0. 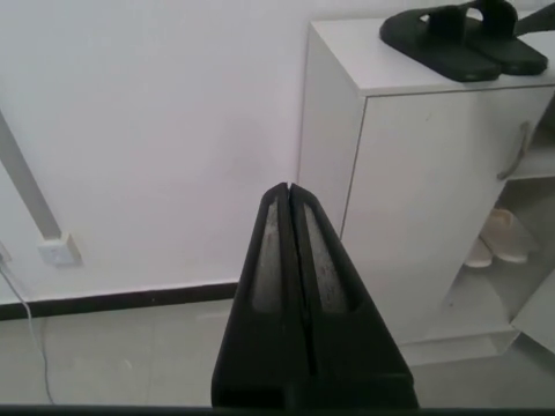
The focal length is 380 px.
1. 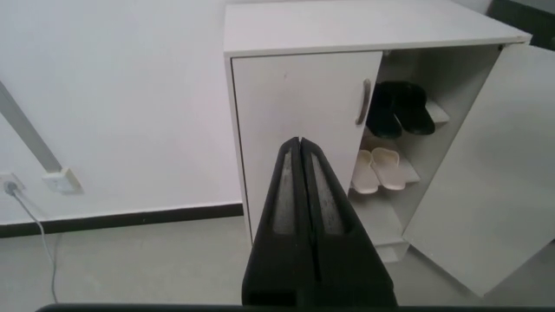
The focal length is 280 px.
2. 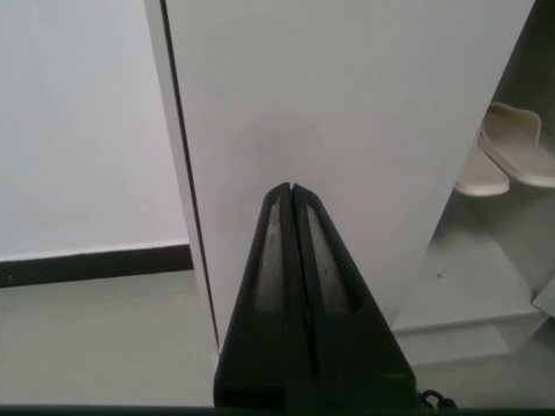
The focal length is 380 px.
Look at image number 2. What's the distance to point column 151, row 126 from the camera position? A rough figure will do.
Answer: Approximately 22 inches
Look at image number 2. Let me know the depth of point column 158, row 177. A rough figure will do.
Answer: Approximately 25 inches
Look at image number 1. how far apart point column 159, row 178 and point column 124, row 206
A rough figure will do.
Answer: Approximately 8 inches
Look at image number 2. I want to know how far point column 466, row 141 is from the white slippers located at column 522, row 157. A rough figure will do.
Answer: Approximately 8 inches
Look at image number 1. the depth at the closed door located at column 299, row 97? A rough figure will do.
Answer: Approximately 19 inches
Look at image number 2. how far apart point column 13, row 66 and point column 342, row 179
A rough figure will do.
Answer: Approximately 18 inches
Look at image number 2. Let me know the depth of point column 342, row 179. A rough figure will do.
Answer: Approximately 13 inches
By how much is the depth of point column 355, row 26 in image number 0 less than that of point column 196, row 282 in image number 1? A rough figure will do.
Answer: 13 inches
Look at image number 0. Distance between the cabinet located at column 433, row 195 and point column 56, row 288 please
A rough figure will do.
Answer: Approximately 37 inches
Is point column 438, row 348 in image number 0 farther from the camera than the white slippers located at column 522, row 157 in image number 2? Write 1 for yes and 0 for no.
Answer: 1
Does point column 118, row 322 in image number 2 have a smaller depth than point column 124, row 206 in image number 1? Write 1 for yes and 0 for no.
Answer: 1
